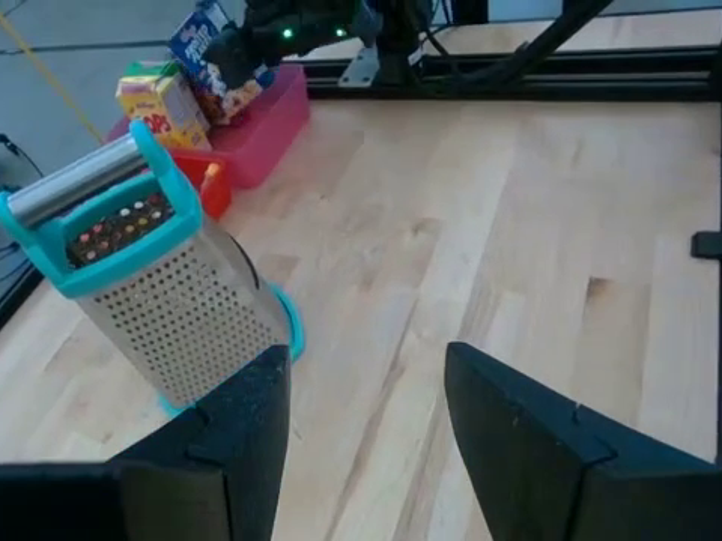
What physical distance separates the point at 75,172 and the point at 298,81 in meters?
0.410

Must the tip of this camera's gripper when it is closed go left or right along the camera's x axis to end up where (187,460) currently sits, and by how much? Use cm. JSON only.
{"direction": "left", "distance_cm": 2.2}

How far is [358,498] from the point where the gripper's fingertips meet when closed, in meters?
0.301

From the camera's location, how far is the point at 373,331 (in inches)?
17.98

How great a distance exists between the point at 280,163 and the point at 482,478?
1.961ft

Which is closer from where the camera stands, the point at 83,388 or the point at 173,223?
the point at 173,223

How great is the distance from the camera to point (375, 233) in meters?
0.531

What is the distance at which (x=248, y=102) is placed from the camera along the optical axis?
73.4 centimetres

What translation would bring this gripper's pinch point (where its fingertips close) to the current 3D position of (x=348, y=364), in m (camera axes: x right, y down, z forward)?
(-0.013, 0.065, 0.331)

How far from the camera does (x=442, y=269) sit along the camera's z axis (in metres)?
0.483

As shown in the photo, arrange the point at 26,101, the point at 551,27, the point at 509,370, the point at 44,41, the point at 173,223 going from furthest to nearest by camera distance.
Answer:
the point at 44,41 → the point at 26,101 → the point at 551,27 → the point at 173,223 → the point at 509,370

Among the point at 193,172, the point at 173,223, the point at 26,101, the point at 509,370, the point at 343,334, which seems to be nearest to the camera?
the point at 509,370

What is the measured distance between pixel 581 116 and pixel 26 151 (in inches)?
115.67

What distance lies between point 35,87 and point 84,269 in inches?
140.91

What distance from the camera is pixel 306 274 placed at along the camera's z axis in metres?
0.516

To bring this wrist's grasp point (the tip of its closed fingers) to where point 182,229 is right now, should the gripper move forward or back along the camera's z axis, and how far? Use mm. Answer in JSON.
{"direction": "forward", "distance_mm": 211}

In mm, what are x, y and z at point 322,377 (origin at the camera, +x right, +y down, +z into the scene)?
(-35, 97, 437)

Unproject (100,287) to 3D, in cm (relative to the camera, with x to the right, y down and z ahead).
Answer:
(-17.6, 1.2, 31.4)

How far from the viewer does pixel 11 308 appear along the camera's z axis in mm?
576

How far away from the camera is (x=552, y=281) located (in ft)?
1.475

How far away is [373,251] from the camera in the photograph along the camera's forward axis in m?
0.515

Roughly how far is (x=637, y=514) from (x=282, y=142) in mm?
637

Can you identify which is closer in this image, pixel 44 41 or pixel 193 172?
pixel 193 172

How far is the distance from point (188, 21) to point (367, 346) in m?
0.475

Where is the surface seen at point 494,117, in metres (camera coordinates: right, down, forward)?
(0.159, -0.184, 0.603)

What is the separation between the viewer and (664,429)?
359mm

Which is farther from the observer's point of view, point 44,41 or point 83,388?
point 44,41
